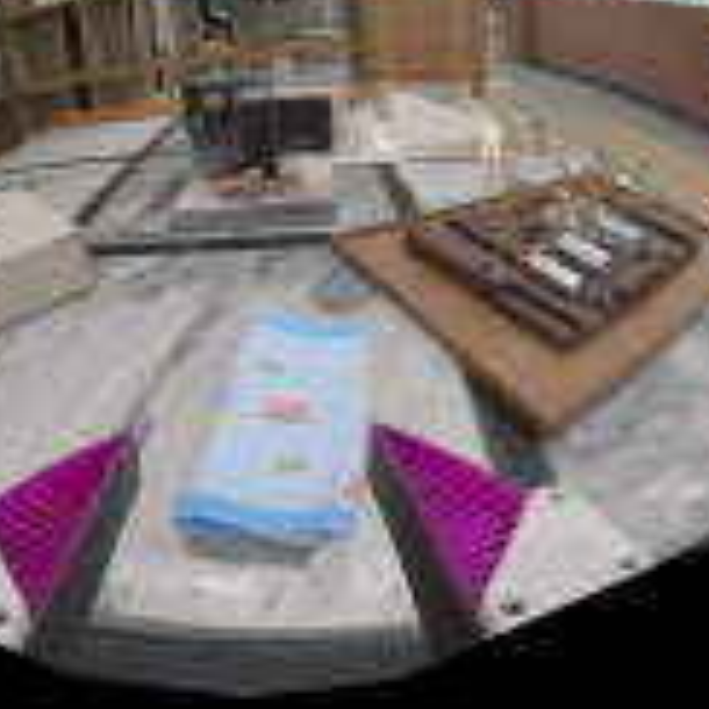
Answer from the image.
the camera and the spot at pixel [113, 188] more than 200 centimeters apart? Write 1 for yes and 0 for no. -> 0
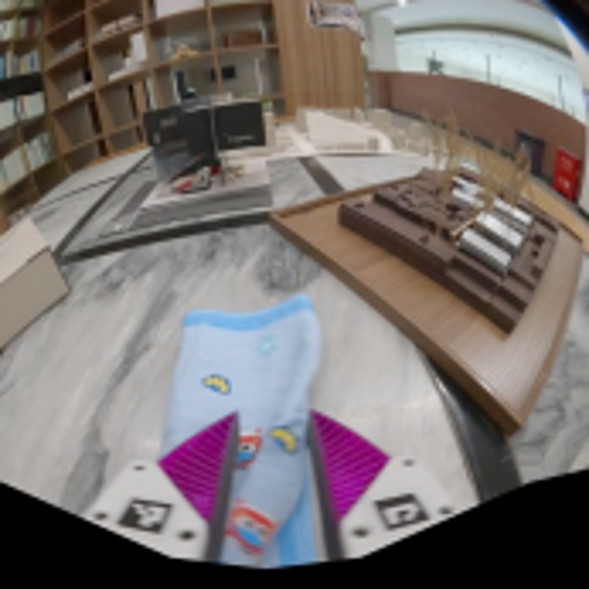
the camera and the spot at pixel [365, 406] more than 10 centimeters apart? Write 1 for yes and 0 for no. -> 1
